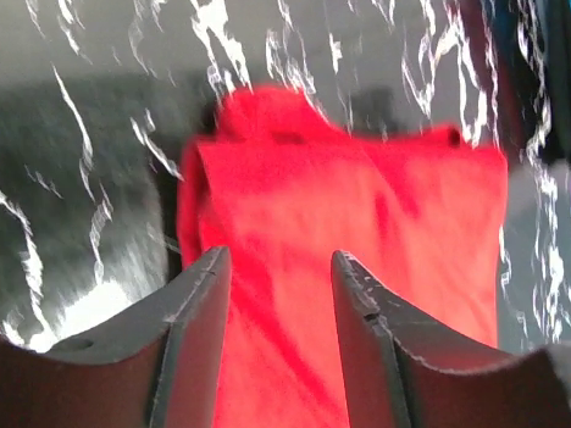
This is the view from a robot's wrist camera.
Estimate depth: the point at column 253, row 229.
21.0 centimetres
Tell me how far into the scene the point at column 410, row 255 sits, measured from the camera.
26.5 centimetres
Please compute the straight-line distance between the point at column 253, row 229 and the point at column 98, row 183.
7.3 centimetres
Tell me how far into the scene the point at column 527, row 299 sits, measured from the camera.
43.5 centimetres
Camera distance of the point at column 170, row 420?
7.3 centimetres
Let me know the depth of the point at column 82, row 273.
21.0 centimetres
